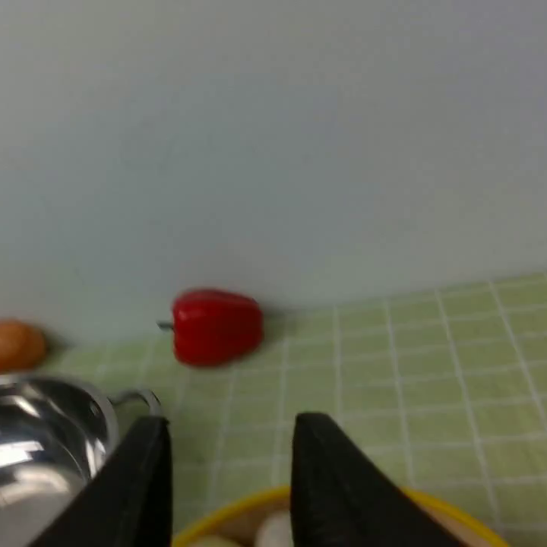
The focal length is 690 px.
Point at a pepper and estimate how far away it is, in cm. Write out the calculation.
Position in the image: (216, 316)
Opposite edges: (172, 327), (262, 327)
Apparent size = 262 - 172 = 90 px
Actual size ≈ 8.8 cm
Distance from the camera = focal length · actual size / apparent size = 690 · 8.8 / 90 = 67.5 cm
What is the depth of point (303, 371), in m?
0.621
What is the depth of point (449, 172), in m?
0.609
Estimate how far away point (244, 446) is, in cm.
55.7
